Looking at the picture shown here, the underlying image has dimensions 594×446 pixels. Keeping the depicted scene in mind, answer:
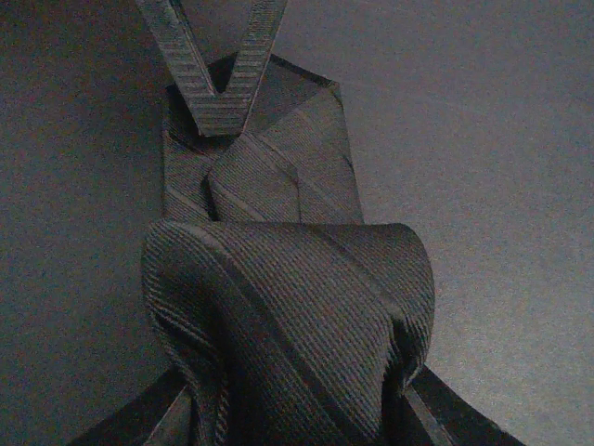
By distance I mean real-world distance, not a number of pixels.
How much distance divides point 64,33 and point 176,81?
10.3 centimetres

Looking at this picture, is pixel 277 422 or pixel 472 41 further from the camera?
pixel 472 41

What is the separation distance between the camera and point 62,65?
6.54 inches

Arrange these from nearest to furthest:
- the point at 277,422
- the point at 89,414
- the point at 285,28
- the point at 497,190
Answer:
the point at 277,422
the point at 89,414
the point at 497,190
the point at 285,28

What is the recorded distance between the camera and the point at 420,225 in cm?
13.3

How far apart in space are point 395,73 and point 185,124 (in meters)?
0.10

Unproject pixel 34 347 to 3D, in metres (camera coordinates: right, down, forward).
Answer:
(-0.077, 0.036, 0.106)

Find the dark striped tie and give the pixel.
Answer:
[278, 307]

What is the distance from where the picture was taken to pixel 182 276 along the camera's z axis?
74 millimetres

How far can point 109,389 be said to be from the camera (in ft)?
0.33

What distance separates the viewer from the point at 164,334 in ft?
0.24

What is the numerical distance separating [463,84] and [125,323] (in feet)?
0.58

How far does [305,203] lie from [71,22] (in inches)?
6.32

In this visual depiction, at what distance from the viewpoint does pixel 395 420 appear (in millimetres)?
69

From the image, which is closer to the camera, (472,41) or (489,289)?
(489,289)

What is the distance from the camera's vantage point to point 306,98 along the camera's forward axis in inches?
6.33

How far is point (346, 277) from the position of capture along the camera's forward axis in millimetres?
75

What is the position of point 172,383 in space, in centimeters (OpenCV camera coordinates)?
(-2.2, 2.8, 6.4)
